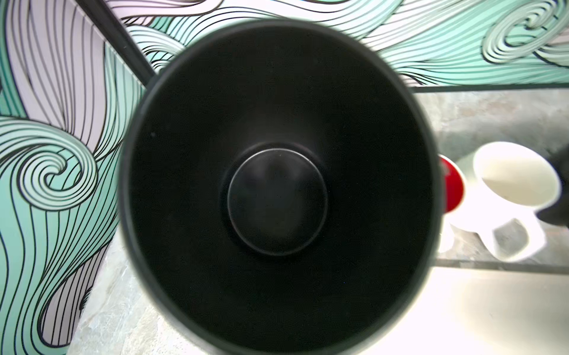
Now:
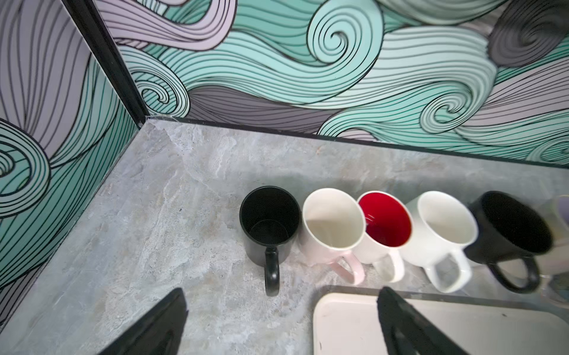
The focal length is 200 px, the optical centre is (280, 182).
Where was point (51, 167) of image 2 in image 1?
[96, 160]
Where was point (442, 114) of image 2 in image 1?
[518, 34]
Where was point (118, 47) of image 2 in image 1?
[126, 27]
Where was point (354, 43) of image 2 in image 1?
out of view
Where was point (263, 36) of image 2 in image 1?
out of view
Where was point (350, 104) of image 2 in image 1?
[384, 44]
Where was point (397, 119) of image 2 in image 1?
[447, 53]
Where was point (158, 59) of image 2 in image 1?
[166, 32]
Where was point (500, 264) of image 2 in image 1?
out of view
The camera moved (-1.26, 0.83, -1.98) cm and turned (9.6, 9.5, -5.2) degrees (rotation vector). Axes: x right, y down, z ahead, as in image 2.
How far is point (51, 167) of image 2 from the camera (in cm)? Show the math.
In image 1: (96, 160)
Lens distortion: small
Without the rotation = (96, 160) rotated by (-9.6, -9.5, 5.2) degrees = (28, 171)
Parallax in x = 28 − 51 = -23 px
Pixels from centre = 28 − 280 = -252 px
Depth = (focal length × move right − pixels from centre × move ahead) ÷ parallax = (200 × (-1.26) − (-252) × (-1.98)) ÷ (-23) = (-252 − 498.96) ÷ (-23) = -750.96 ÷ (-23) = 32.7 cm
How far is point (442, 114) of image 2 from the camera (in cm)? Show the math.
In image 1: (518, 34)
Lens distortion: small, but non-square pixels can throw off triangulation
Depth ≈ 46.0 cm
